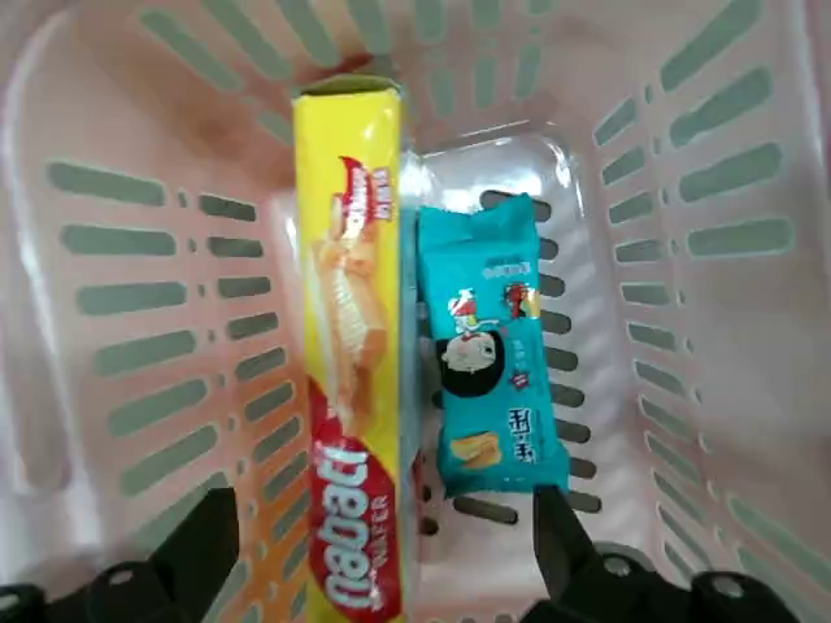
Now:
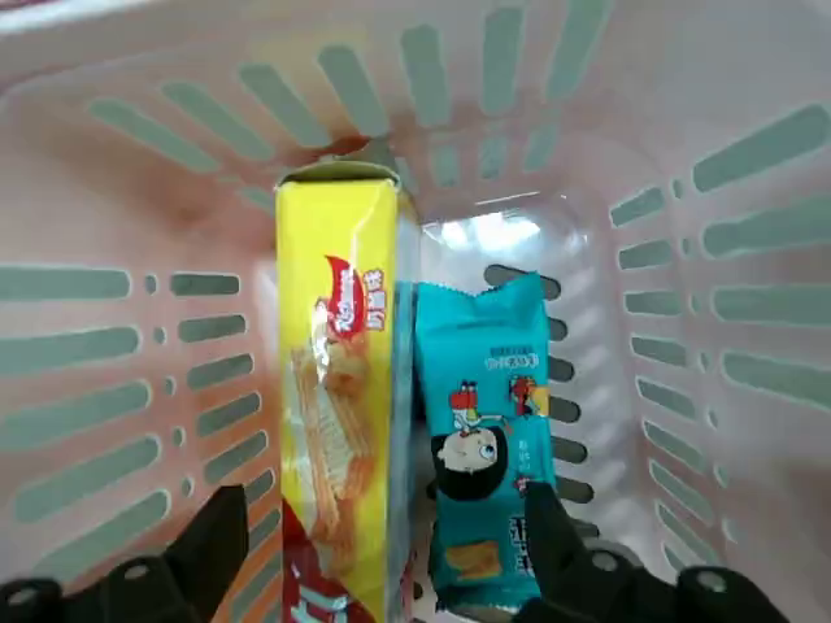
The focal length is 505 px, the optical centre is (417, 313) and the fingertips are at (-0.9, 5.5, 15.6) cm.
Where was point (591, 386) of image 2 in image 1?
[580, 300]
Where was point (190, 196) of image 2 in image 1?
[217, 114]
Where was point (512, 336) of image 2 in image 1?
[506, 248]
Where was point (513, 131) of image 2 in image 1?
[504, 51]
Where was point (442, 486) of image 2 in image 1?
[446, 385]
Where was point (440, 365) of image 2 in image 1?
[442, 277]
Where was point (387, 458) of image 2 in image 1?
[397, 333]
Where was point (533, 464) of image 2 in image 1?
[527, 361]
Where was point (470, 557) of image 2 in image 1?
[473, 447]
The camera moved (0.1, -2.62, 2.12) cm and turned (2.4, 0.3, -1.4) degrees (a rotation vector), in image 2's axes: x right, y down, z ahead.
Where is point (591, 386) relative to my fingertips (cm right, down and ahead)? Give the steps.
In image 1: (580, 300)
Lens distortion: small
Corrected for the turn = (580, 300) rotated by (-2.4, -0.3, 1.4) degrees = (577, 325)
Parallax in y = 325 - 386 = -61 px
Pixels from centre = 325 - 313 = 12 px
Depth = (focal length * move down - pixels from centre * move ahead) / parallax = (505 * (-2.62) - 12 * 2.12) / (-61) = (-1323.1 - 25.44) / (-61) = -1348.54 / (-61) = 22.1 cm
Right of the camera = (x - centre x) * depth / focal length = (591 - 417) * 22.1 / 505 = 7.6 cm
Down from the camera = (y - centre y) * depth / focal length = (386 - 313) * 22.1 / 505 = 3.2 cm
Offset = (right, down, depth) - fingertips = (7.6, 3.2, 22.1) - (-0.9, 5.5, 15.6) = (8.5, -2.3, 6.5) cm
Between the fingers? no
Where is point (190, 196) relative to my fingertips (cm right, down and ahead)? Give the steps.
In image 1: (217, 114)
Lens distortion: small
Corrected for the turn = (217, 114) rotated by (-2.4, -0.3, 1.4) degrees = (222, 133)
Parallax in y = 133 - 196 = -63 px
Pixels from centre = 133 - 313 = -180 px
Depth = (focal length * move down - pixels from centre * move ahead) / parallax = (505 * (-2.62) - (-180) * 2.12) / (-63) = (-1323.1 - (-381.6)) / (-63) = -941.5 / (-63) = 14.9 cm
Right of the camera = (x - centre x) * depth / focal length = (190 - 417) * 14.9 / 505 = -6.7 cm
Down from the camera = (y - centre y) * depth / focal length = (196 - 313) * 14.9 / 505 = -3.5 cm
Offset = (right, down, depth) - fingertips = (-6.7, -3.5, 14.9) - (-0.9, 5.5, 15.6) = (-5.8, -9.0, -0.7) cm
Between the fingers? no
